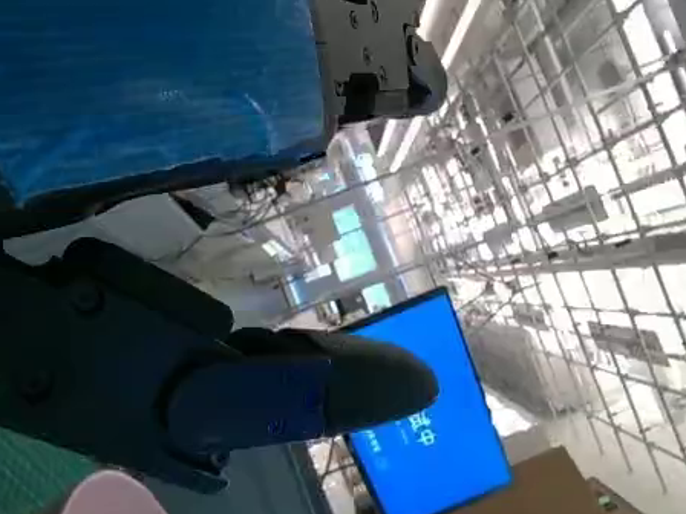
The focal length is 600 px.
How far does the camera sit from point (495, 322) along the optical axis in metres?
5.997

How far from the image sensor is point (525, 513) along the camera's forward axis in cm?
303.3

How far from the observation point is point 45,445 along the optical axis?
1.538ft

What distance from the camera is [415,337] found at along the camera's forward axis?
53.12 inches

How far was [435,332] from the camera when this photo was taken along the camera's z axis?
1356 mm

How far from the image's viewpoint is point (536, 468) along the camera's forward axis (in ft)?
10.401

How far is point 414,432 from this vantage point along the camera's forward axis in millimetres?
1404
